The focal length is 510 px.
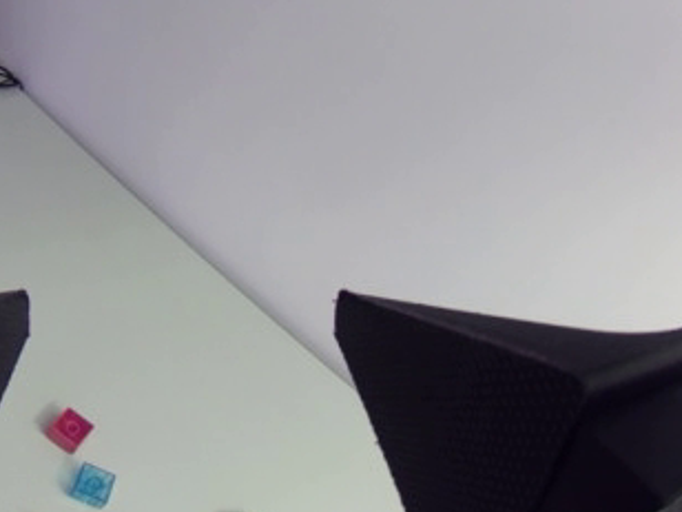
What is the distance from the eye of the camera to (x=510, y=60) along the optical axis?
548 millimetres

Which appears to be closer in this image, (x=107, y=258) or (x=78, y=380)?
(x=78, y=380)

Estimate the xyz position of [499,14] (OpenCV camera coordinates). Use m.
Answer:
(0.205, -0.268, 0.533)

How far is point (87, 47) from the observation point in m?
0.704

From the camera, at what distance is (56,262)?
0.549 m

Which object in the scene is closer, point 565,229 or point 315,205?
point 565,229

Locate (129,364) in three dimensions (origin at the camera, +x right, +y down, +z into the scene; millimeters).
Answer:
(-226, 127, 517)

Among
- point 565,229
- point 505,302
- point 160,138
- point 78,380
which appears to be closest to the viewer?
point 78,380

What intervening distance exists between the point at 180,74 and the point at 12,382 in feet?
1.605

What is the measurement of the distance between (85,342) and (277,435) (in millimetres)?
251

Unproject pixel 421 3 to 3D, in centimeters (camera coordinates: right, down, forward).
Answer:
(11.3, -29.3, 55.3)

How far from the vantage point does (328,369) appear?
2.407 feet

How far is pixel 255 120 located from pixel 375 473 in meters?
0.503

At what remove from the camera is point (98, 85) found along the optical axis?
720 millimetres

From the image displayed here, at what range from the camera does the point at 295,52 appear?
61.7 cm

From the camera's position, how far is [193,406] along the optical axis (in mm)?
534

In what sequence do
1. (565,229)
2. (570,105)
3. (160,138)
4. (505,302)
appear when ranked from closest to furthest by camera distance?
(570,105) < (565,229) < (505,302) < (160,138)

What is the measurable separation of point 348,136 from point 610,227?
36.3 centimetres

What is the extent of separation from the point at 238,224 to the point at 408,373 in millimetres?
661

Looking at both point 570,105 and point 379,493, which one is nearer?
point 570,105

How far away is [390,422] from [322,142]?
582mm

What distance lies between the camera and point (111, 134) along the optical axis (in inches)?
29.32

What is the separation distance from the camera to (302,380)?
0.682 meters
